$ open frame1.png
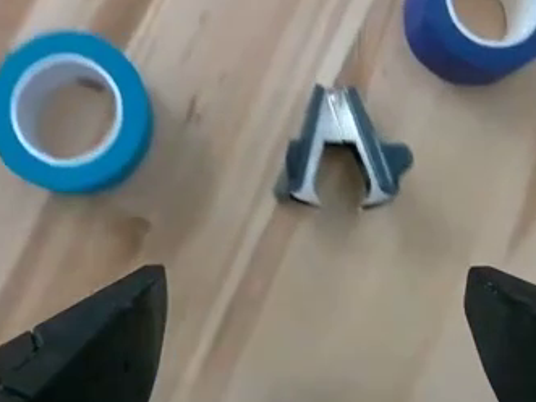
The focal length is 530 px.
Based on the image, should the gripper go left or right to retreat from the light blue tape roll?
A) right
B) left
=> A)
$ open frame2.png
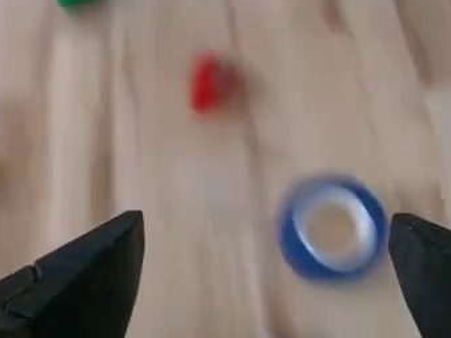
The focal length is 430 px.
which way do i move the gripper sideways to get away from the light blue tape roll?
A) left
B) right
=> A)
